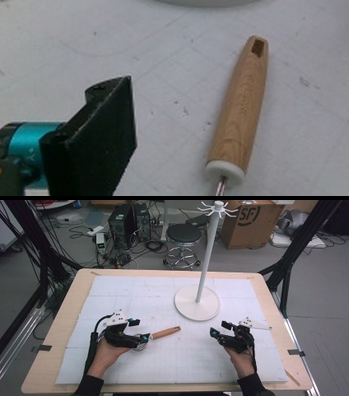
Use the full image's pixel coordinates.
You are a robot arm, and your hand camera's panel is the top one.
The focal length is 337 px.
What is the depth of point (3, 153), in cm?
7.5
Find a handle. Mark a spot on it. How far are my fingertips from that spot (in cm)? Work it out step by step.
Where the fingertips would meet: at (248, 103), depth ≈ 11.4 cm
Handle: at (243, 108), depth ≈ 19.6 cm
Forward = object depth − fingertip depth = 19.6 − 11.4 = 8.2 cm
Right of the fingertips ≈ 0.4 cm
Down from the fingertips ≈ 0.8 cm
Distance = √(forward² + right² + down²) = √(8.2² + 0.4² + 0.8²) = 8.2 cm
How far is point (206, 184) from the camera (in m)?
0.180
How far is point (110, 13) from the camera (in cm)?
26.7
